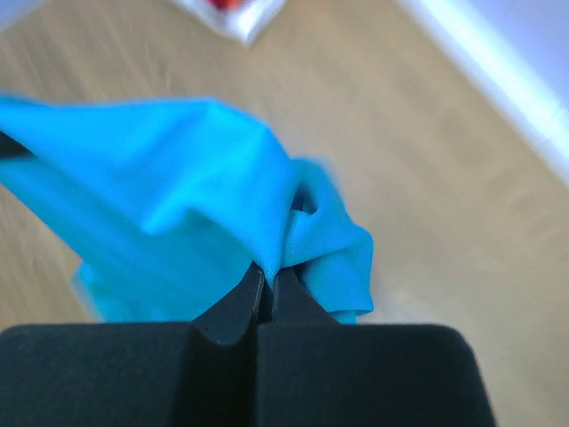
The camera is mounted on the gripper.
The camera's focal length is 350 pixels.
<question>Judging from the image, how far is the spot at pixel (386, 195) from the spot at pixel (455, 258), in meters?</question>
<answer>0.107 m</answer>
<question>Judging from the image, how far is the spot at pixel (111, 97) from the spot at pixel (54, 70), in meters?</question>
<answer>0.111 m</answer>
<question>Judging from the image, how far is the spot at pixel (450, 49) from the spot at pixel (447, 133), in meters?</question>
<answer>0.118 m</answer>
